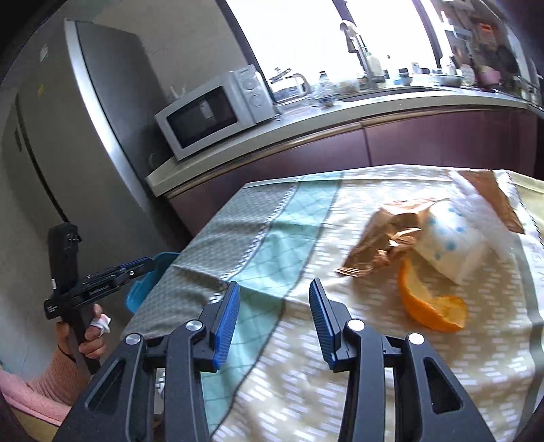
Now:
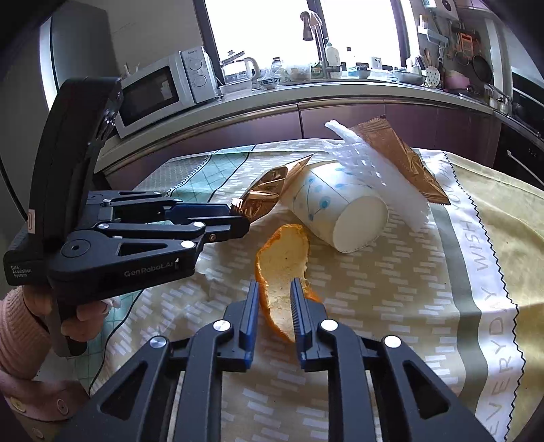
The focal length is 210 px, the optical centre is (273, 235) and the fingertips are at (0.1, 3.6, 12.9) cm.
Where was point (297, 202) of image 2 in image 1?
[422, 242]
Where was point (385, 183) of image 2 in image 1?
[487, 224]
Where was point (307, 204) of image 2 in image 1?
[434, 245]
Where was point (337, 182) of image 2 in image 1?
[457, 225]
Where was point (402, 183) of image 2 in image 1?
[496, 222]
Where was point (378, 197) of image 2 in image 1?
[484, 238]
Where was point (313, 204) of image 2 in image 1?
[440, 246]
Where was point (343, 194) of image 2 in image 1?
[465, 238]
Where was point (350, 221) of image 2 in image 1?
[468, 260]
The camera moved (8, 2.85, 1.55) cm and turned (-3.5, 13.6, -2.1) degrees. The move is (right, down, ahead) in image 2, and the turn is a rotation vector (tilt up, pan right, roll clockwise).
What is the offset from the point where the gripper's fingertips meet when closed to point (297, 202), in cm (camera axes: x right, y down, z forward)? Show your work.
In image 1: (422, 242)
Lens distortion: too large to triangulate
Depth ≈ 17.6 cm
Right of the camera = (x − centre x) × depth ÷ focal length = (297 − 273) × 17.6 ÷ 210 = 2.0 cm
Down from the camera = (y − centre y) × depth ÷ focal length = (202 − 235) × 17.6 ÷ 210 = -2.8 cm
From the fingertips = (right, down, depth) − fingertips = (2.0, -2.8, 17.6) − (0.1, 3.6, 12.9) = (1.9, -6.4, 4.7) cm
Would closing now pinch that exact spot? no
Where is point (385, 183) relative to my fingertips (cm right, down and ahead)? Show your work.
In image 1: (487, 224)
Lens distortion: too large to triangulate
Depth ≈ 13.8 cm
Right of the camera ≈ 8.4 cm
Down from the camera ≈ -3.9 cm
From the fingertips = (right, down, depth) − fingertips = (8.4, -3.9, 13.8) − (0.1, 3.6, 12.9) = (8.3, -7.5, 0.9) cm
Would closing now pinch that exact spot? no
